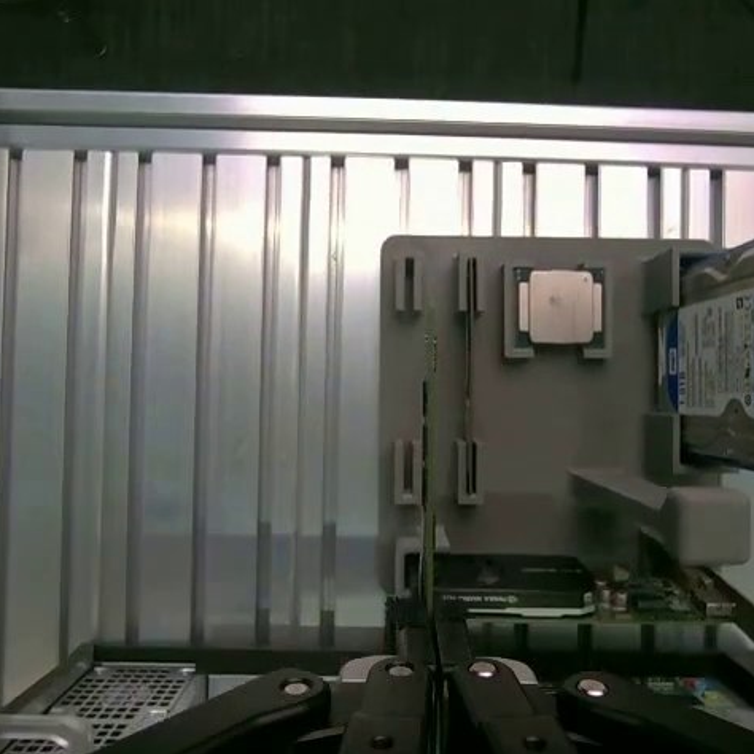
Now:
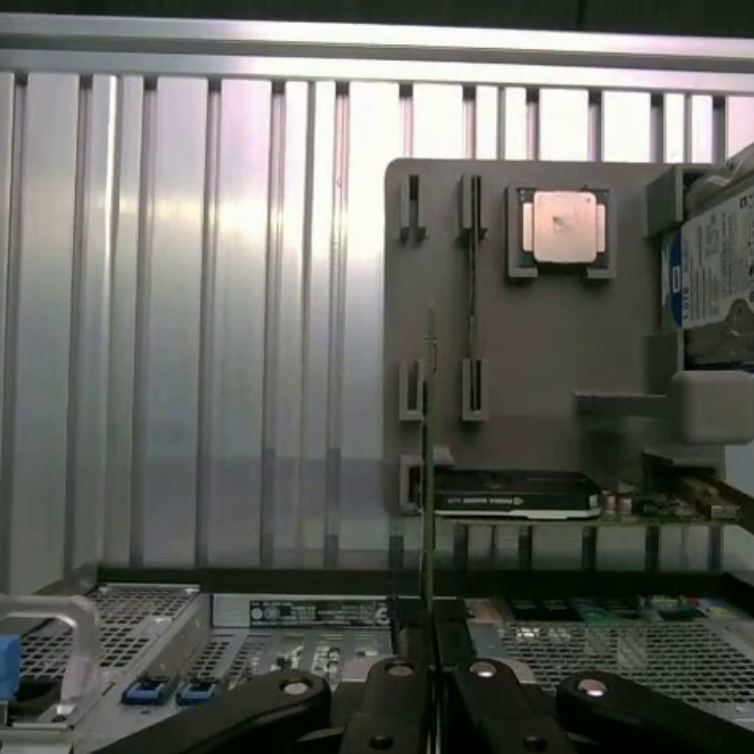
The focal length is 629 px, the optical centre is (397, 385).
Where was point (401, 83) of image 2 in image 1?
[397, 157]
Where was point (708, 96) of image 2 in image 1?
[706, 169]
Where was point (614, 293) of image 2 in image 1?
[611, 371]
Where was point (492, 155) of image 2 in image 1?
[488, 230]
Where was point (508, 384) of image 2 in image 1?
[503, 462]
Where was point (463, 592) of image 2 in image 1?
hidden
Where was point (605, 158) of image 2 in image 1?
[602, 231]
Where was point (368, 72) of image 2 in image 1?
[363, 146]
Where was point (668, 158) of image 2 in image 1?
[666, 232]
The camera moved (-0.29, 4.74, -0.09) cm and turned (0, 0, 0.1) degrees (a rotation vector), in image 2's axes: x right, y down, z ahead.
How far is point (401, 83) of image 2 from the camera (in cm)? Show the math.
Same point in image 1: (397, 157)
Lens distortion: small
Without the rotation = (397, 157) rotated by (0, 0, -0.1) degrees = (397, 157)
Parallax in y = 157 - 83 = 74 px
Pixels from centre = 157 - 385 = -228 px
Depth = (focal length * move down - pixels from centre * move ahead) / parallax = (629 * 4.74 - (-228) * (-0.09)) / 74 = (2981.46 - 20.52) / 74 = 2960.94 / 74 = 40.0 cm
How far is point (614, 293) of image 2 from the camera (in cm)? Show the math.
Same point in image 1: (611, 371)
Lens distortion: small
Without the rotation = (611, 371) rotated by (0, 0, -0.1) degrees = (611, 371)
Parallax in y = 371 - 293 = 78 px
Pixels from centre = 371 - 385 = -14 px
Depth = (focal length * move down - pixels from centre * move ahead) / parallax = (629 * 4.74 - (-14) * (-0.09)) / 78 = (2981.46 - 1.26) / 78 = 2980.2 / 78 = 38.2 cm
